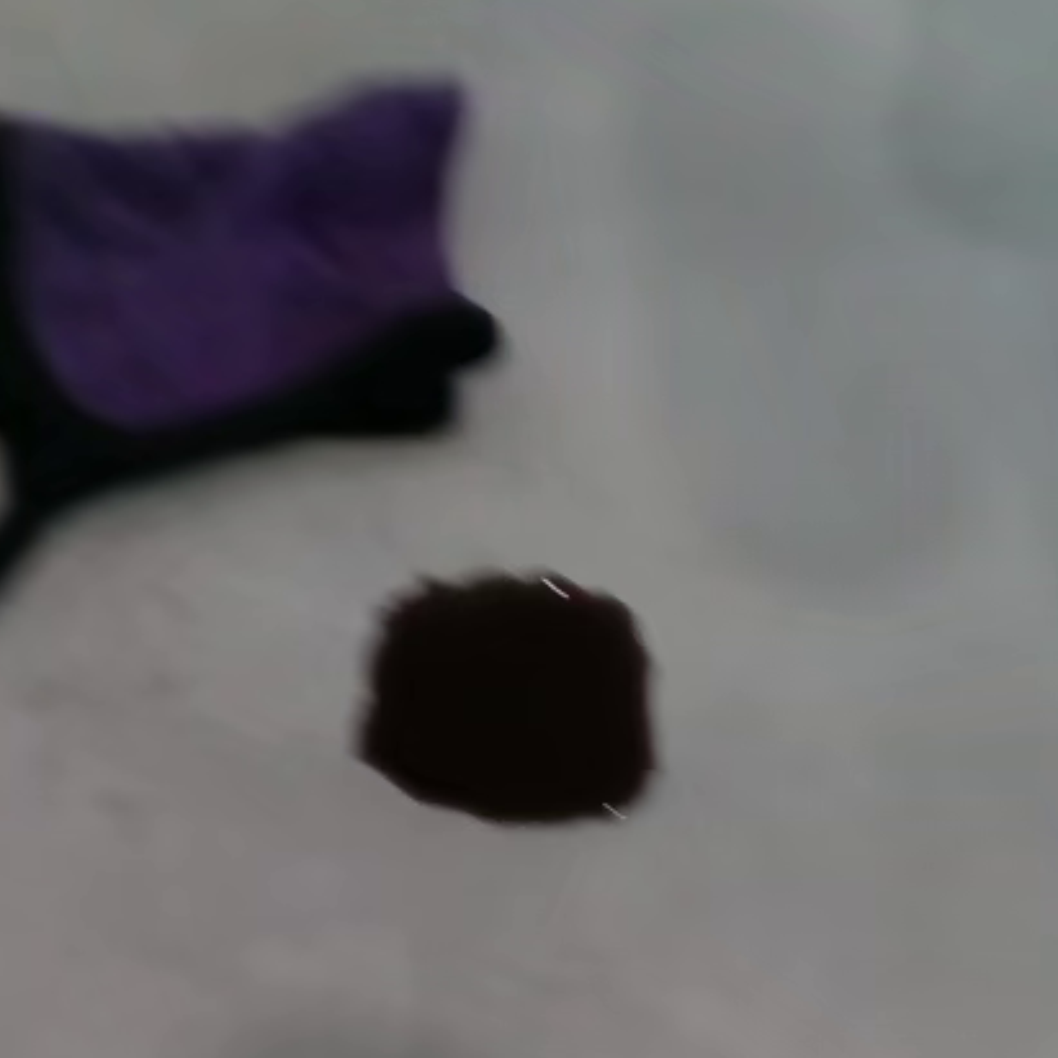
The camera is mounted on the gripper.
breadth of the blotch	62 millimetres
the rag seen at [212, 284] → the blotch seen at [508, 698] length	126 millimetres
depth at the blotch	341 millimetres
